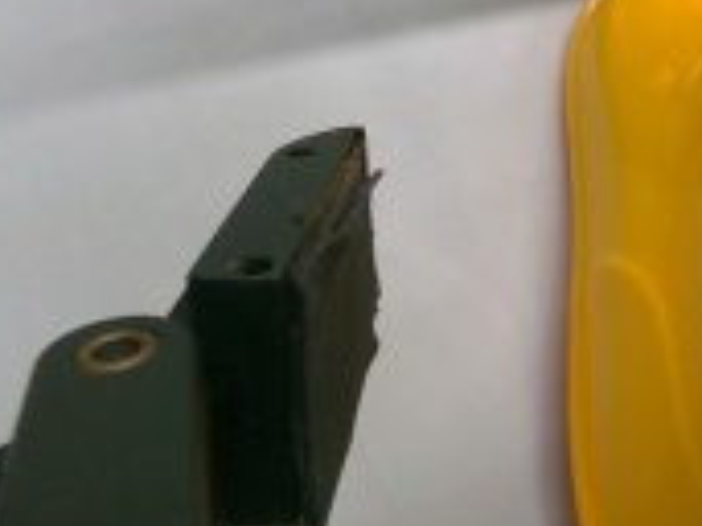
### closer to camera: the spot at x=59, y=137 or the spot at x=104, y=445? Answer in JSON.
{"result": "spot at x=104, y=445"}

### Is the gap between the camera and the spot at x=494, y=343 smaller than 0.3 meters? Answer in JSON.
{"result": true}

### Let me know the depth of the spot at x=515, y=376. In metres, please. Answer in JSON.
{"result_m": 0.191}

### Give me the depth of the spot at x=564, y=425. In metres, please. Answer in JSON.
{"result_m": 0.186}

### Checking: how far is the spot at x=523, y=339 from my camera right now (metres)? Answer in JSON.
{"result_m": 0.196}

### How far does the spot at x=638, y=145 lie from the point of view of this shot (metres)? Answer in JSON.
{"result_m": 0.197}

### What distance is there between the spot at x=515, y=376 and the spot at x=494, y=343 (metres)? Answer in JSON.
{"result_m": 0.009}

